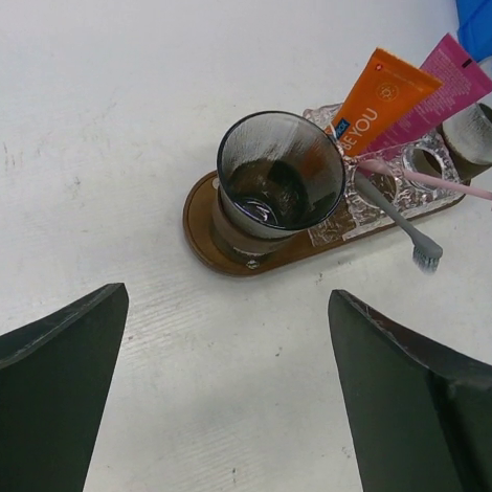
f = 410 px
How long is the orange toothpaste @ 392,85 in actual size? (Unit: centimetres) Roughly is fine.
7

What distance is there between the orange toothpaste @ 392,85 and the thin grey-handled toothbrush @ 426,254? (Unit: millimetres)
110

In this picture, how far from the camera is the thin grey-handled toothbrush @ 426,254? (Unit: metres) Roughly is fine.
0.23

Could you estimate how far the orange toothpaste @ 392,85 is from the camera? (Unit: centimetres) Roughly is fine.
26

